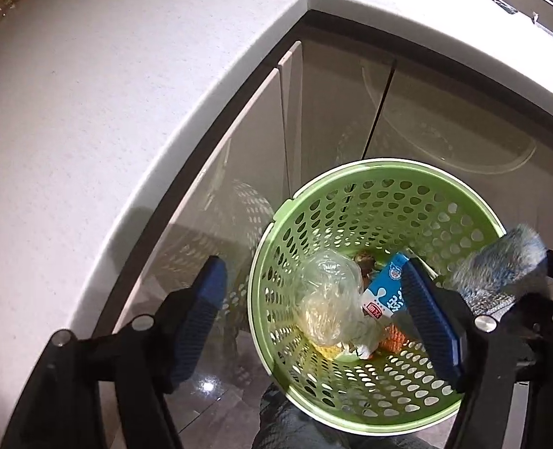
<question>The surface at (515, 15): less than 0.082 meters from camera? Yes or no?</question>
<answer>no</answer>
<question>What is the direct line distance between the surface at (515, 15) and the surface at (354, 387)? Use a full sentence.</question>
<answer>In the real scene, the surface at (515, 15) and the surface at (354, 387) are separated by 0.430 meters, point to point.</answer>
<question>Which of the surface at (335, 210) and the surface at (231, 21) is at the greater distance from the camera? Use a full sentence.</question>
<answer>Of the two, the surface at (335, 210) and the surface at (231, 21), the farther is the surface at (335, 210).</answer>
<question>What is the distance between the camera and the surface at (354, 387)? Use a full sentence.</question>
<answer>Along the camera's viewing axis, the surface at (354, 387) is 0.325 meters out.</answer>
